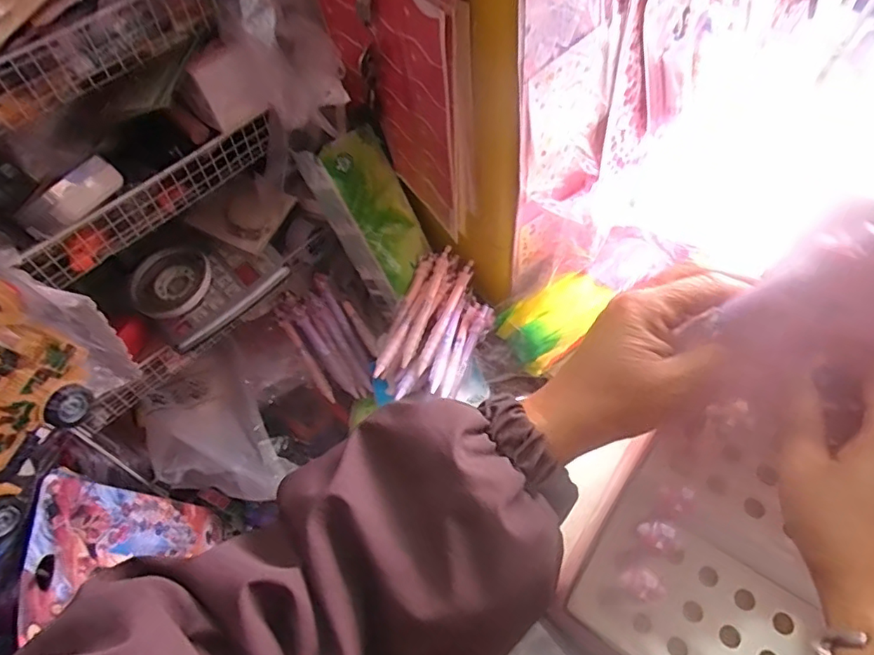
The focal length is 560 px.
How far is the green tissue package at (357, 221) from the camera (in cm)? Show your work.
Opposite edges: (299, 152), (390, 316)
Physical size ≈ 20.2 cm
Size in pixels = √((390 - 299)² + (316 - 152)²) = 188 px
Depth = focal length · physical size / size in pixels = 560 · 20.2 / 188 = 60.2 cm
